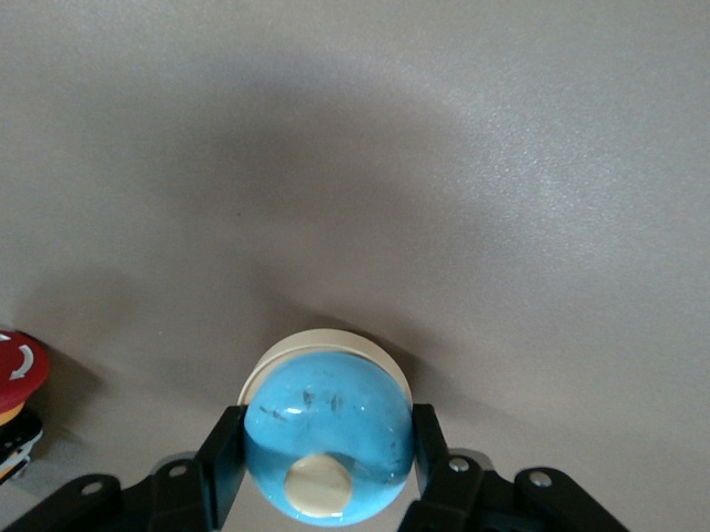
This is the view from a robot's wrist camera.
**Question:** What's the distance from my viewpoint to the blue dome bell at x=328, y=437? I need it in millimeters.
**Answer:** The range from the camera to the blue dome bell at x=328, y=437 is 122mm.

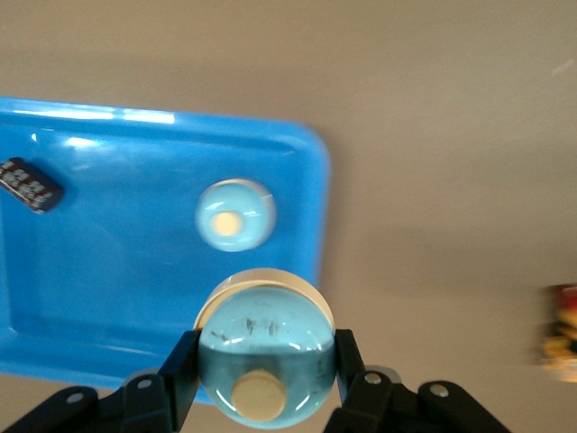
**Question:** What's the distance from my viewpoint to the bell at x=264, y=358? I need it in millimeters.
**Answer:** The range from the camera to the bell at x=264, y=358 is 123mm.

